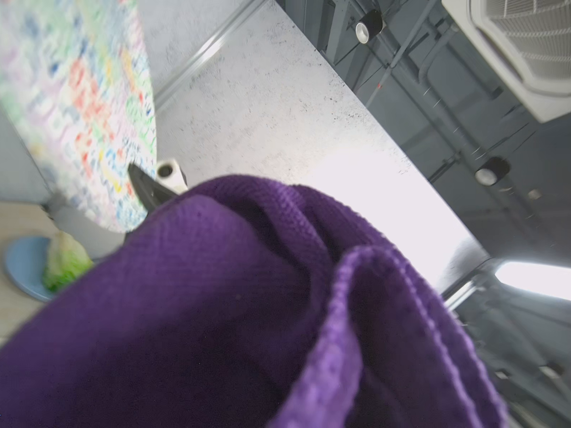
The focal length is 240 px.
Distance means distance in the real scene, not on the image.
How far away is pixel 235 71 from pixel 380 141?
0.482 m

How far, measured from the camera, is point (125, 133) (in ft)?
0.720

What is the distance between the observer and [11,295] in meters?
0.464

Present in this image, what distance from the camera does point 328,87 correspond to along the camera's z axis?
744 mm

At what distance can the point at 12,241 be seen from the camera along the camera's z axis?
527 mm

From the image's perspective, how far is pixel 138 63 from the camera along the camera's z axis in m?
0.252

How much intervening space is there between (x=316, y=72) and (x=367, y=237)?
787mm

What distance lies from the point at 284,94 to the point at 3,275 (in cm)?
79.0

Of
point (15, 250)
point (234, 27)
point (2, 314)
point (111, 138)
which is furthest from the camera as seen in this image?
point (234, 27)

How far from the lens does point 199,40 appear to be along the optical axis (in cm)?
69.2

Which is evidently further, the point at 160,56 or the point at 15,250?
the point at 160,56

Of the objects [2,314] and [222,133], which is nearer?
[2,314]

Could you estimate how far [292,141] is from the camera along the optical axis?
0.746 meters

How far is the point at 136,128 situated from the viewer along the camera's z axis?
24.6cm

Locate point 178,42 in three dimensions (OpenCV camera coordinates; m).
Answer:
(-0.289, -0.432, 0.654)

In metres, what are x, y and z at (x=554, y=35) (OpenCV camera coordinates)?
(1.058, -0.663, 1.017)

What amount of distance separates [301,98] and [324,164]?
19.8cm

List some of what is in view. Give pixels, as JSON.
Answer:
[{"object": "plate", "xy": [76, 103]}, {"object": "cloth", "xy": [224, 296]}]
